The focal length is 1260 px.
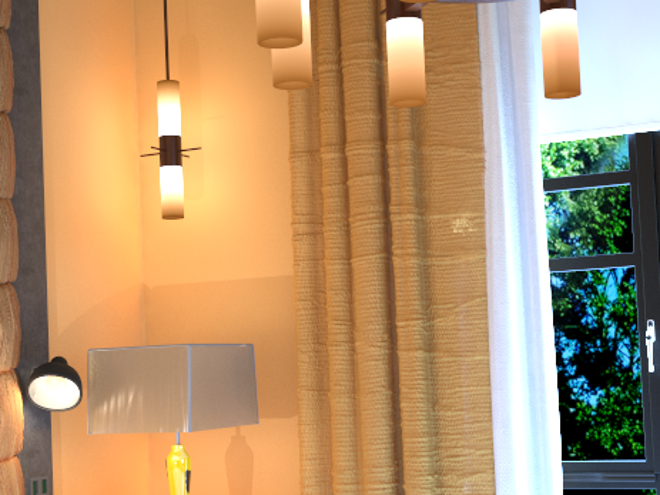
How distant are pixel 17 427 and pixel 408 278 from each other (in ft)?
4.70

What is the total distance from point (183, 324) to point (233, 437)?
499 millimetres

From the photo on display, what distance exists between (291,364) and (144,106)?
1.25 meters

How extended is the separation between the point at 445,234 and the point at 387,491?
0.93 m

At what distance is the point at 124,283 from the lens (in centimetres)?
504

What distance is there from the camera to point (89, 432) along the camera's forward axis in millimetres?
4373

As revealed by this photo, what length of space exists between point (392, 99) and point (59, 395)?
193cm

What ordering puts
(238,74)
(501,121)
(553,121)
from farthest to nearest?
1. (238,74)
2. (553,121)
3. (501,121)

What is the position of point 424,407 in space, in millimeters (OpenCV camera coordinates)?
(327, 557, 4394)

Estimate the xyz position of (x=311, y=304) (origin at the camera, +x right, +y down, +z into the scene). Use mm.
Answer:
(-68, 210, 4628)

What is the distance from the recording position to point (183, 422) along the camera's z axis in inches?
166

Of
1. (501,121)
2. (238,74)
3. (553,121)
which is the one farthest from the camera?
(238,74)

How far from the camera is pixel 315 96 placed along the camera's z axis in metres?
4.72

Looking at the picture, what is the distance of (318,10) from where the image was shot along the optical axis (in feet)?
15.3

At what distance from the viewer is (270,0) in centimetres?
239

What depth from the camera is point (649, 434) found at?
451 centimetres

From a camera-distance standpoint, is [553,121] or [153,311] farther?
[153,311]

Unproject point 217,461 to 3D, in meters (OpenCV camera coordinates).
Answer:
(-0.44, 0.84, 4.95)

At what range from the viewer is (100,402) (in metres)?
4.37

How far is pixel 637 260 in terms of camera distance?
457 centimetres

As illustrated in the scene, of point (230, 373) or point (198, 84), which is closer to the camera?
point (230, 373)

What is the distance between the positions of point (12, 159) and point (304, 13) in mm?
1851
